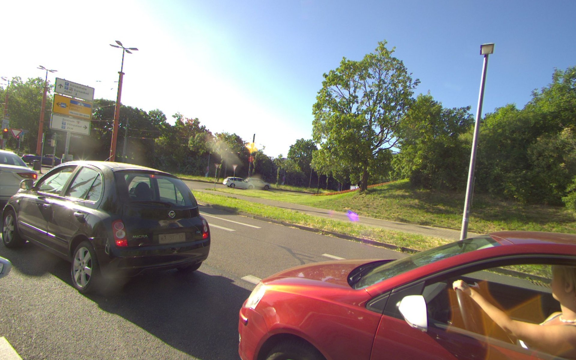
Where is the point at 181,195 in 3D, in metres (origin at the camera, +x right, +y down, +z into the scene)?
(-1.55, 0.11, 4.27)

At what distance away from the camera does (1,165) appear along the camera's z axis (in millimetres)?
7273

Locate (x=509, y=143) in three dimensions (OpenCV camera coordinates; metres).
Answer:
(14.71, -2.87, 19.78)

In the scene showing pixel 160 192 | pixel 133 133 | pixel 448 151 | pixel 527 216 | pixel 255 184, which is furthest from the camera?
pixel 133 133

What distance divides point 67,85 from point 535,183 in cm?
2960

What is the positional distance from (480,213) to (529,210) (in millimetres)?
2337

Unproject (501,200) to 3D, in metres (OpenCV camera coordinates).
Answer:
(12.59, 0.71, 17.58)

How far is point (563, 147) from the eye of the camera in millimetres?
16501

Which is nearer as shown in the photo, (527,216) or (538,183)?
(527,216)

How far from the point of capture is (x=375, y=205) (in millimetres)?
20524

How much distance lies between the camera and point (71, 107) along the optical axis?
65.7 feet

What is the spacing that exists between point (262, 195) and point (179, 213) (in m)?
28.5

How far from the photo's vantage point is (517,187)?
658 inches

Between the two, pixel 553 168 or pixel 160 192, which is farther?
pixel 553 168

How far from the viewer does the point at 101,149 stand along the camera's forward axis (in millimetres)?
62245

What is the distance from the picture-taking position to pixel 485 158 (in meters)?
19.0

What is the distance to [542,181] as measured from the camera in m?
16.5

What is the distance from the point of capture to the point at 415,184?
73.4 feet

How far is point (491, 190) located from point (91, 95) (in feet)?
88.6

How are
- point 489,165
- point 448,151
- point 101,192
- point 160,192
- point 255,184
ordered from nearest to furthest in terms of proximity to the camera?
point 160,192 < point 101,192 < point 489,165 < point 448,151 < point 255,184

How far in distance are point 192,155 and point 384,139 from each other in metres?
62.4

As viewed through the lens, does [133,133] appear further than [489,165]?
Yes

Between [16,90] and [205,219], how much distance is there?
294 ft
